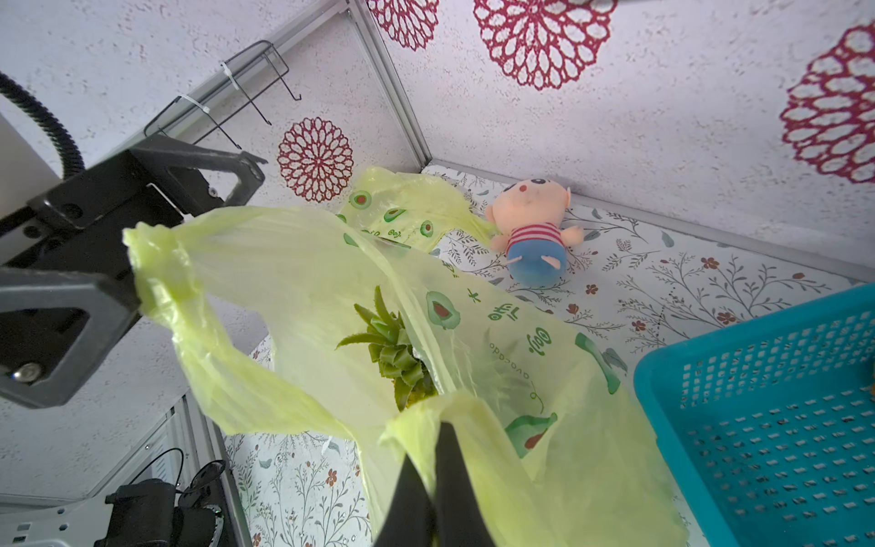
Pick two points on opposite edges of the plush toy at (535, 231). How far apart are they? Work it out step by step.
Physical size: about 15.7 cm
Edge pixels: (519, 182), (552, 284)
Apparent size = sqrt((552 - 519)^2 + (284 - 182)^2) = 107 px
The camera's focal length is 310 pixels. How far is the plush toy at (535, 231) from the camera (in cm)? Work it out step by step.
Depth = focal length * physical size / apparent size = 310 * 15.7 / 107 = 45.5 cm
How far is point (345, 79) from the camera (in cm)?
66.4
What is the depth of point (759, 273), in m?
0.381
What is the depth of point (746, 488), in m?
0.285
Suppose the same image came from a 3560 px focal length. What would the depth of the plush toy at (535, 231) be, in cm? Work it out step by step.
Depth = focal length * physical size / apparent size = 3560 * 15.7 / 107 = 522.4 cm
